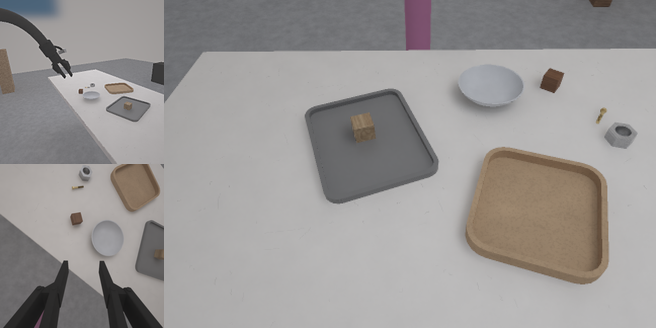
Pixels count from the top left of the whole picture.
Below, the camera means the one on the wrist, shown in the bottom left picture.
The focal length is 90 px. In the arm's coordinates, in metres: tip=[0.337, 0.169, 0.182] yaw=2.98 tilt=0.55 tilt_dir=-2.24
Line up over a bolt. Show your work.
Bolt: at (77, 187)
Going straight down, the gripper lands at: (69, 258)
Gap right in the picture ≈ 0.022 m
Gap up in the picture ≈ 0.238 m
Picture right, in the arm's axes = (cos(yaw), sin(yaw)) = (cos(2.98), sin(2.98)) = (-0.987, 0.161)
Picture up, in the arm's axes = (-sin(yaw), cos(yaw)) = (-0.161, -0.987)
Move = gap right × picture right + gap up × picture up = 0.022 × (-0.987, 0.161) + 0.238 × (-0.161, -0.987) = (-0.060, -0.231) m
Goal = tip + move = (0.337, 0.169) + (-0.060, -0.231) = (0.277, -0.062) m
Distance to move = √((-0.060)² + (-0.231)²) = 0.239 m
Already lined up (within 0.02 m)? 0.239 ≥ 0.02, so no
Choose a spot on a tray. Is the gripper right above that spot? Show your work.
Tray: at (148, 250)
Going straight down, the gripper lands at: (69, 258)
Gap right in the picture ≈ 0.328 m
Gap up in the picture ≈ 0.028 m
Picture right, in the arm's axes = (cos(yaw), sin(yaw)) = (cos(2.98), sin(2.98)) = (-0.987, 0.161)
Picture up, in the arm's axes = (-sin(yaw), cos(yaw)) = (-0.161, -0.987)
Move = gap right × picture right + gap up × picture up = 0.328 × (-0.987, 0.161) + 0.028 × (-0.161, -0.987) = (-0.328, 0.025) m
Goal = tip + move = (0.337, 0.169) + (-0.328, 0.025) = (0.009, 0.194) m
Distance to move = √((-0.328)² + 0.025²) = 0.329 m
Lined up (within 0.02 m)? 0.329 ≥ 0.02, so no
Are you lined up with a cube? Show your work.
Cube: at (76, 218)
Going straight down, the gripper lands at: (69, 258)
Gap right in the picture ≈ 0.016 m
Gap up in the picture ≈ 0.123 m
Picture right, in the arm's axes = (cos(yaw), sin(yaw)) = (cos(2.98), sin(2.98)) = (-0.987, 0.161)
Picture up, in the arm's axes = (-sin(yaw), cos(yaw)) = (-0.161, -0.987)
Move = gap right × picture right + gap up × picture up = 0.016 × (-0.987, 0.161) + 0.123 × (-0.161, -0.987) = (-0.036, -0.119) m
Goal = tip + move = (0.337, 0.169) + (-0.036, -0.119) = (0.301, 0.050) m
Distance to move = √((-0.036)² + (-0.119)²) = 0.124 m
Lined up (within 0.02 m)? 0.124 ≥ 0.02, so no
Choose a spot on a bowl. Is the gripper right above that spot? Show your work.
Bowl: at (107, 237)
Going straight down, the gripper lands at: (69, 258)
Gap right in the picture ≈ 0.139 m
Gap up in the picture ≈ 0.072 m
Picture right, in the arm's axes = (cos(yaw), sin(yaw)) = (cos(2.98), sin(2.98)) = (-0.987, 0.161)
Picture up, in the arm's axes = (-sin(yaw), cos(yaw)) = (-0.161, -0.987)
Move = gap right × picture right + gap up × picture up = 0.139 × (-0.987, 0.161) + 0.072 × (-0.161, -0.987) = (-0.149, -0.049) m
Goal = tip + move = (0.337, 0.169) + (-0.149, -0.049) = (0.188, 0.120) m
Distance to move = √((-0.149)² + (-0.049)²) = 0.157 m
Lined up (within 0.02 m)? 0.157 ≥ 0.02, so no
